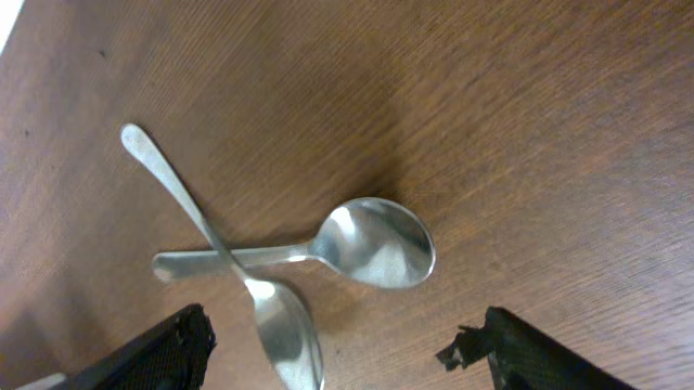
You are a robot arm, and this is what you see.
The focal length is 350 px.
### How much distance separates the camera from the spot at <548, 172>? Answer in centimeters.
13.4 cm

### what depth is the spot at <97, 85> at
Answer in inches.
8.8 in

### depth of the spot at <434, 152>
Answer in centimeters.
14.9 cm

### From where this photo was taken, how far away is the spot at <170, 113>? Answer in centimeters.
20.2 cm

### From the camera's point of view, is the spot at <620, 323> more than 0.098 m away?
Yes

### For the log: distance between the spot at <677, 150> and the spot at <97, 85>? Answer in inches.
11.6 in

